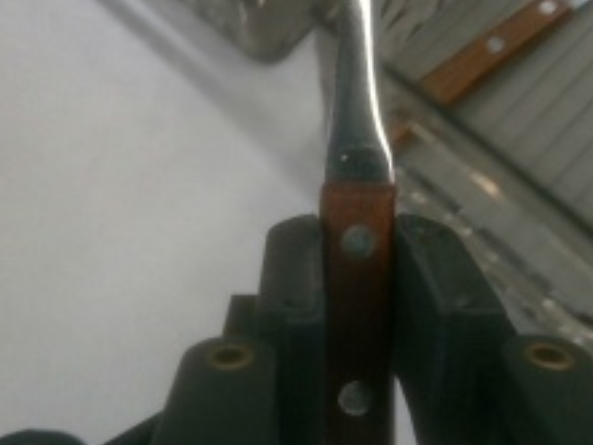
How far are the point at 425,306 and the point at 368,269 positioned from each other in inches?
0.54

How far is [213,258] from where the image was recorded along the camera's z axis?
0.712 feet

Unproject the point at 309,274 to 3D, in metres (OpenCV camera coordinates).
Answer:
(0.002, 0.007, 0.079)

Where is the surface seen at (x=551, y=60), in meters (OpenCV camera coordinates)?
(0.100, -0.064, 0.228)

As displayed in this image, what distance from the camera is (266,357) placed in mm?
67

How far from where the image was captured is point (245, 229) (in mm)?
219

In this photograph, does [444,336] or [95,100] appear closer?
[444,336]

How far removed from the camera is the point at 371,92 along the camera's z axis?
8.9cm

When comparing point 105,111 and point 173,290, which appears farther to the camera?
point 105,111

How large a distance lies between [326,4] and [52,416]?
186mm

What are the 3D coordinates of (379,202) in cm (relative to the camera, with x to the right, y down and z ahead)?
(1.2, -0.3, 8.7)

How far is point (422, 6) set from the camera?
220mm

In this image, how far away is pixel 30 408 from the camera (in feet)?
0.676

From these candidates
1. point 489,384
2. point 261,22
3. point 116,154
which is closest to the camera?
point 489,384

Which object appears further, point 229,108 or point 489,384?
point 229,108

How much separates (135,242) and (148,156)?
1.38 inches

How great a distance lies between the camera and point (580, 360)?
67 mm

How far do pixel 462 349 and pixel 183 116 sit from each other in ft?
0.612

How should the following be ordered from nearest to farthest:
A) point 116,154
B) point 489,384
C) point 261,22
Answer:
1. point 489,384
2. point 261,22
3. point 116,154

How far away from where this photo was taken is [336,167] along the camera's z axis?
0.089 metres

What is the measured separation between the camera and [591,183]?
213mm

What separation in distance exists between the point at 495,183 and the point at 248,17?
109mm

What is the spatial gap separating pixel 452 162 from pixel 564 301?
0.068m
